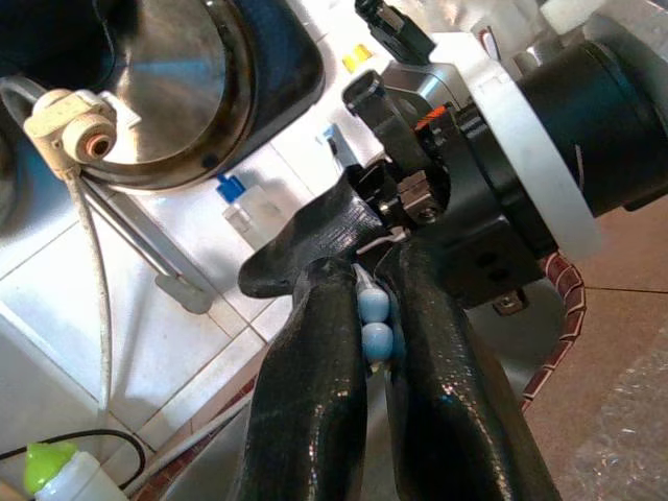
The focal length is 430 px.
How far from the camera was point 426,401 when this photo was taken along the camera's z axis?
5.9 centimetres

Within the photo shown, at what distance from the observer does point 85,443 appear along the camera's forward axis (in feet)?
1.630

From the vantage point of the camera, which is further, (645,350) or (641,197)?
(645,350)

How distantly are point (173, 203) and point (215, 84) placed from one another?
0.161 m

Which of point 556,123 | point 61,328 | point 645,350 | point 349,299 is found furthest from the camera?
point 61,328

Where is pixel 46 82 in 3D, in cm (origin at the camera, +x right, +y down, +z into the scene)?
(-27.3, -15.6, 39.6)

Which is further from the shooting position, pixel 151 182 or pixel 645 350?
pixel 151 182

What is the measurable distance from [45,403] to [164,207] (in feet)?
0.878

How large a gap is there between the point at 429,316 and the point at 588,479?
5.48 inches

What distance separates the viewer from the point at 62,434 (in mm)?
494

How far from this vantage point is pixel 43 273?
49.5 centimetres

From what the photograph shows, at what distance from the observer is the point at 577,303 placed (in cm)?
23.5

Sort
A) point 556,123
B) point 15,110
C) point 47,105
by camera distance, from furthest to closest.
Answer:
point 15,110 → point 47,105 → point 556,123

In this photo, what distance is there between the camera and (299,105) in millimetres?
583

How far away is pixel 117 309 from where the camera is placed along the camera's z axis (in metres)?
0.518

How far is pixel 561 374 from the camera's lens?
0.202m

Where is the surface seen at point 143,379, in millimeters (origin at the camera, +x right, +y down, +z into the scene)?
(-241, 163, 526)

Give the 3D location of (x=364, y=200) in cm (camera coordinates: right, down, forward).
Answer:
(0.9, -1.5, 13.0)

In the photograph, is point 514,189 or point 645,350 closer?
point 514,189

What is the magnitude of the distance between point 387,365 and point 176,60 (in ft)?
1.616

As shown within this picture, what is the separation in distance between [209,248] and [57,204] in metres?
0.180

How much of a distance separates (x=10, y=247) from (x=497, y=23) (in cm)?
70.4

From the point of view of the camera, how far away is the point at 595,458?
0.160 metres
